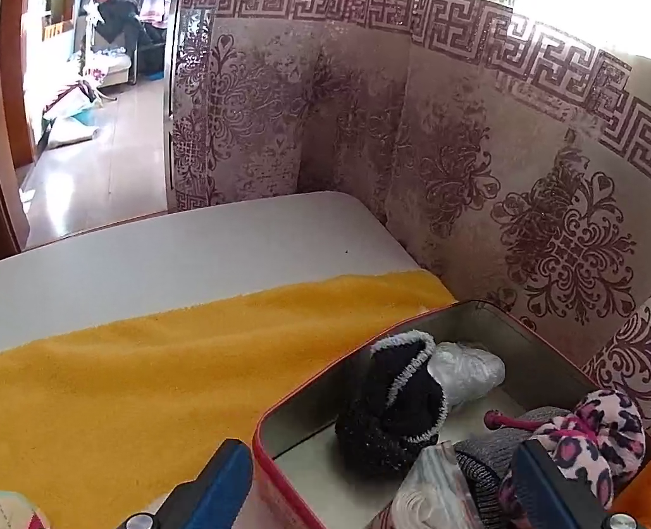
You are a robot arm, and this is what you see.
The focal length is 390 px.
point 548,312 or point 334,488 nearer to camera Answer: point 334,488
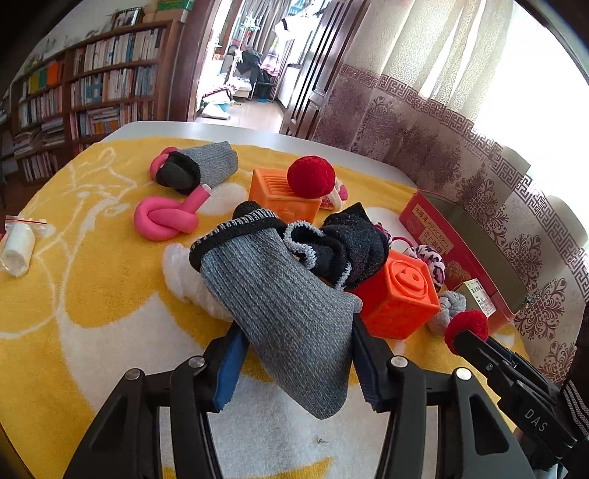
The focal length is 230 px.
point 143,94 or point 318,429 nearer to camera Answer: point 318,429
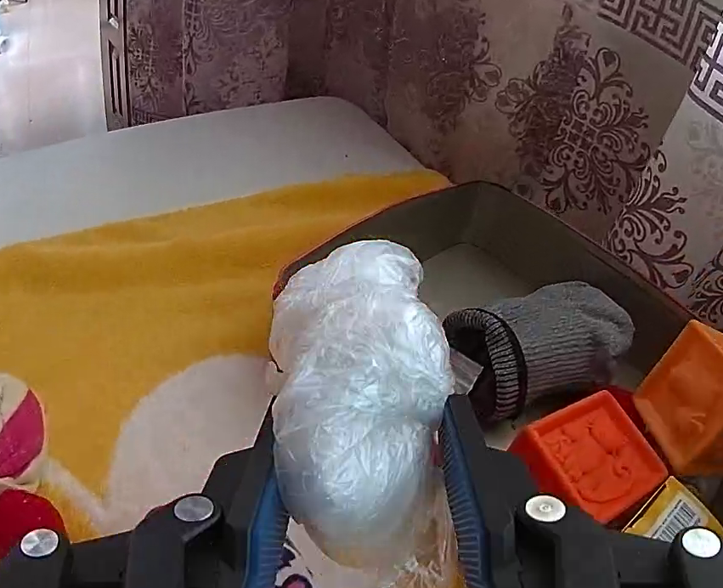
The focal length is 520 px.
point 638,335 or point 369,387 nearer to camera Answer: point 369,387
